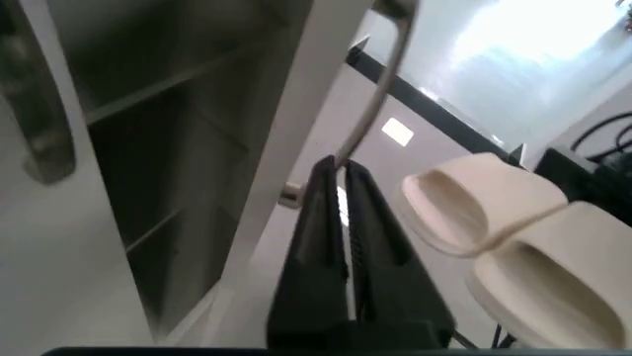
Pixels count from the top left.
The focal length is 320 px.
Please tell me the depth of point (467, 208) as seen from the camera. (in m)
Around 0.234 m
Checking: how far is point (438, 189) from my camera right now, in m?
Around 0.249 m
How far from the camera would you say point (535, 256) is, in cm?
Around 20.1 cm
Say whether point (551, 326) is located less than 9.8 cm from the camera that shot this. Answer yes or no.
No
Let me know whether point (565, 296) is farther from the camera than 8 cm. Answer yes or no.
Yes
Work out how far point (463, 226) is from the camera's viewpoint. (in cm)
Around 22.9 cm
